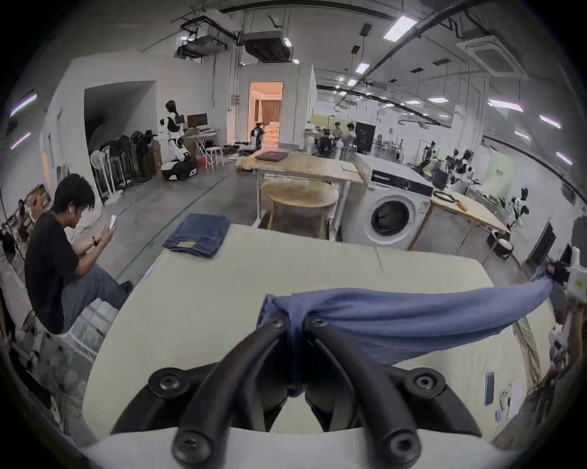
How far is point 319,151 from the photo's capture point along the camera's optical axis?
2311 mm

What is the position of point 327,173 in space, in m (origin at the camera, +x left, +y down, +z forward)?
(-0.253, -0.464, 1.237)

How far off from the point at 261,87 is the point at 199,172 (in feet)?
12.639

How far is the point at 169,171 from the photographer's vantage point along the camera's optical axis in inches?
101.58

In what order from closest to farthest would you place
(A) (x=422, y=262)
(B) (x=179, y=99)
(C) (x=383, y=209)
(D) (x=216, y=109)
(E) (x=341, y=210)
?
(A) (x=422, y=262) → (C) (x=383, y=209) → (E) (x=341, y=210) → (B) (x=179, y=99) → (D) (x=216, y=109)

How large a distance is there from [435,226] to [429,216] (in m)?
1.829

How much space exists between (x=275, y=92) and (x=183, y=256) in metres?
6.146

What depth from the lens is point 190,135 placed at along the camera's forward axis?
3233 mm

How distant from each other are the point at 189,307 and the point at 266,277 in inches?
11.85

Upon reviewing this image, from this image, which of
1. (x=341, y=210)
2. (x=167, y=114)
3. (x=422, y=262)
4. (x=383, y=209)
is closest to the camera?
(x=422, y=262)

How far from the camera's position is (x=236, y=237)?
0.792m

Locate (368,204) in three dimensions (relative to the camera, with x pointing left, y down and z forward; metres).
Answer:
(-0.570, -0.235, 1.246)

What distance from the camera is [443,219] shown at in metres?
2.770

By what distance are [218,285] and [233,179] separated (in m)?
2.685

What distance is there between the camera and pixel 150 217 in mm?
1816

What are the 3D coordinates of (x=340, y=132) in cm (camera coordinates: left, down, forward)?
(-160.0, -352.0, 518.6)

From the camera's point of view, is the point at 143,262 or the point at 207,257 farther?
the point at 143,262

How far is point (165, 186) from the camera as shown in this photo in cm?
258.1

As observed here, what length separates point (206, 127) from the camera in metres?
4.091

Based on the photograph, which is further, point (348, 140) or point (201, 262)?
point (348, 140)

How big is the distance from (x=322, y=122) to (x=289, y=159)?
18.396 feet

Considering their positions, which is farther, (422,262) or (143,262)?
(143,262)

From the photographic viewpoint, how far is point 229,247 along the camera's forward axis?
2.393 ft
